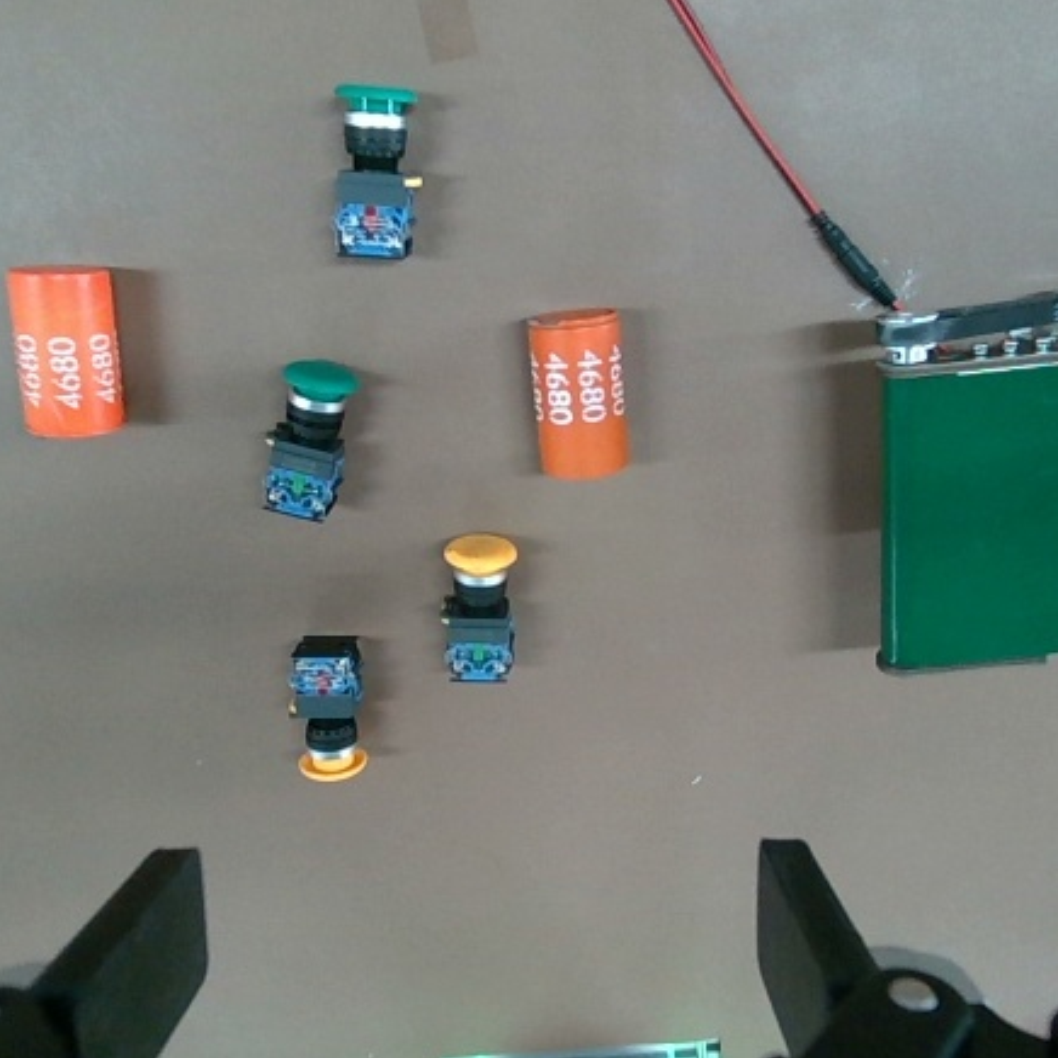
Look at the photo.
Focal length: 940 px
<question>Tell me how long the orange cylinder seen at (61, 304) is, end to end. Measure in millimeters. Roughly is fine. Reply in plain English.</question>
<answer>80 mm or so.</answer>
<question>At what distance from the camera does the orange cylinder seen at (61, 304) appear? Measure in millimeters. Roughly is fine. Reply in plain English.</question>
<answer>Depth: 447 mm.</answer>
